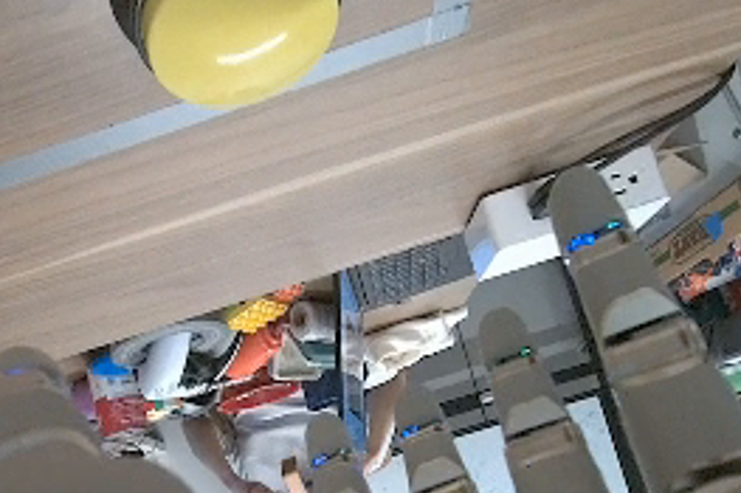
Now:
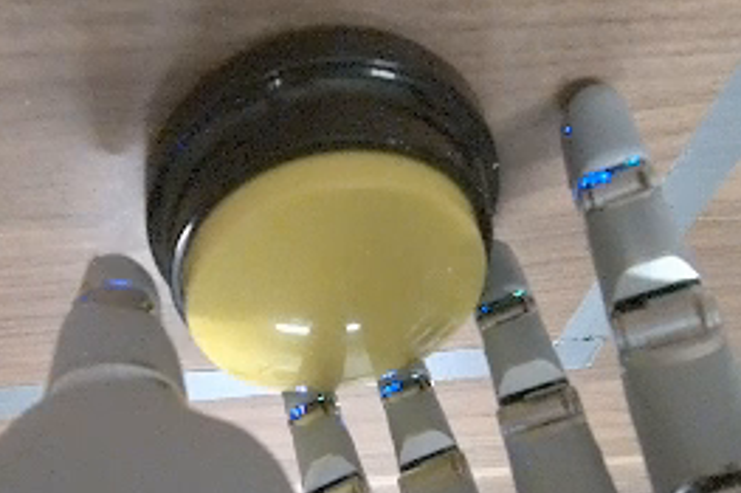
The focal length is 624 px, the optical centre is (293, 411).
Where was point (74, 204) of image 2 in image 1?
[46, 0]
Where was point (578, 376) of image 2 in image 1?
[463, 41]
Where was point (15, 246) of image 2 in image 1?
[14, 42]
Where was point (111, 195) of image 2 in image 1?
out of view
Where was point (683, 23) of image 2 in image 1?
out of view
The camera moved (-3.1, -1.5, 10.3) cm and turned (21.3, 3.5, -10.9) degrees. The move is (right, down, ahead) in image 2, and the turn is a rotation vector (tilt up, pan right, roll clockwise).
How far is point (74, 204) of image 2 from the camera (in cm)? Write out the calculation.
Match in image 1: (46, 0)
Lens distortion: small, but non-square pixels can throw off triangulation
Depth by eye ≈ 15.4 cm
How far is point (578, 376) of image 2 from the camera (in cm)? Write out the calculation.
Match in image 1: (463, 41)
Lens distortion: small, but non-square pixels can throw off triangulation
Depth by eye ≈ 25.0 cm
